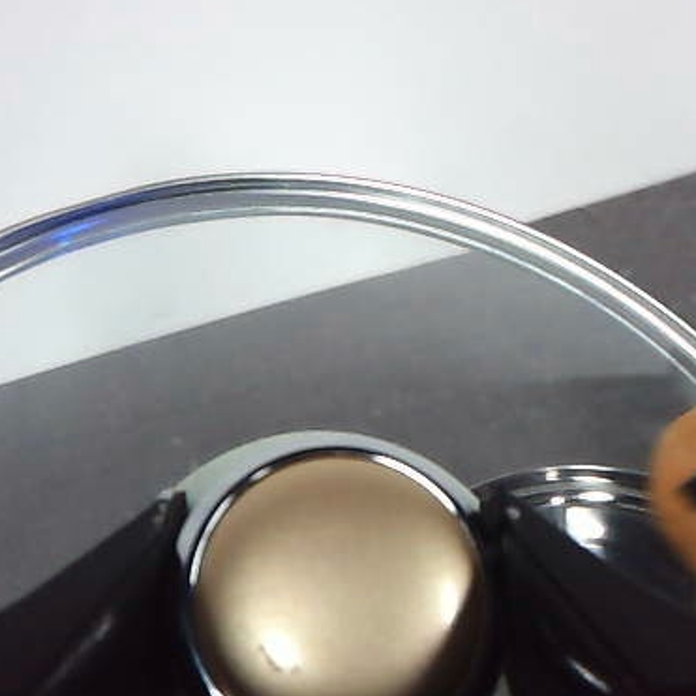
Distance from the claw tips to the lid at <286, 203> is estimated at 85 mm.
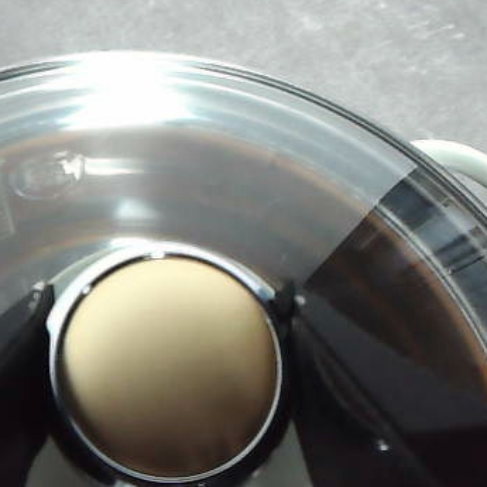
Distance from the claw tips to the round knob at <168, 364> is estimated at 25 mm.
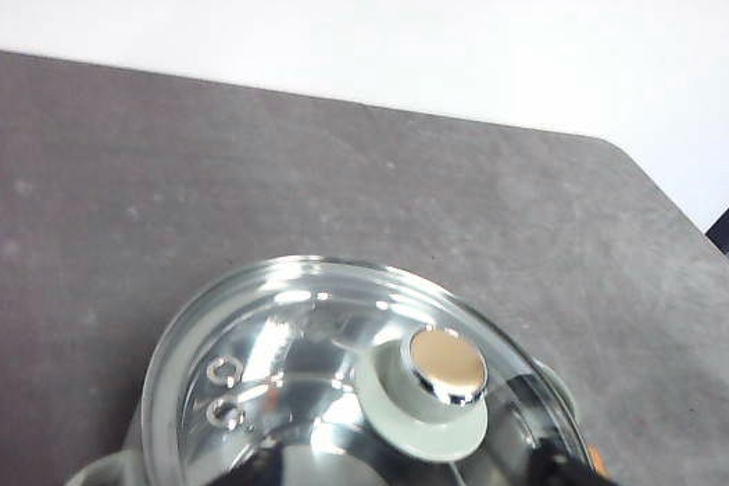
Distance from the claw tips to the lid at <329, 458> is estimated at 272 mm.
